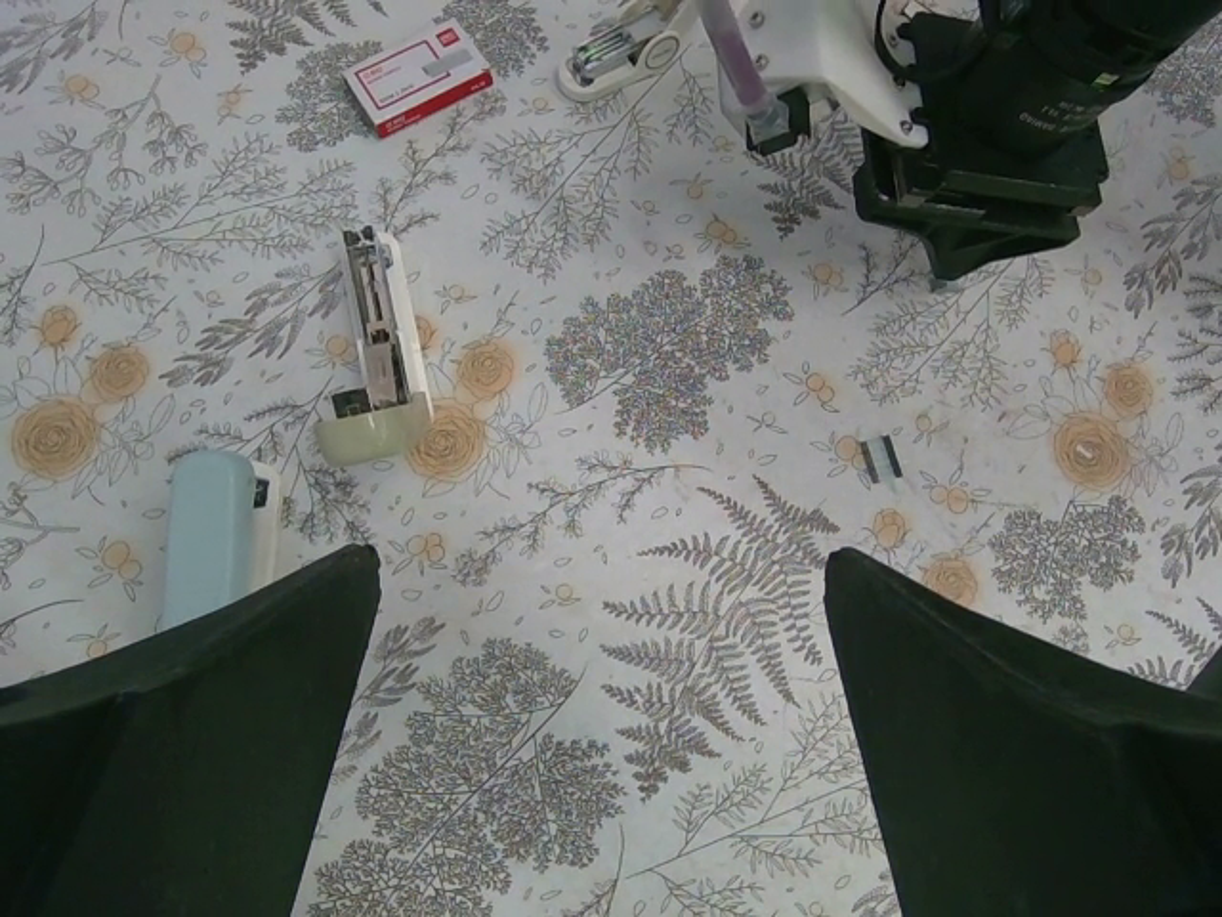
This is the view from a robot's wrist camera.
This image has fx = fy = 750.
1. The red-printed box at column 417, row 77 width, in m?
Somewhere near 0.040 m.
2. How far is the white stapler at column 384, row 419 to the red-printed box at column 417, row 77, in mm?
My estimate is 208 mm.
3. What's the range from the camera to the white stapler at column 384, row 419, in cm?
Somewhere near 28.6 cm.
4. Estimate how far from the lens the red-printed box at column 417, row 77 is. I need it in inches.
Roughly 15.1 in.
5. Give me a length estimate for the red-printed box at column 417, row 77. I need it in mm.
Around 67 mm, longest side.
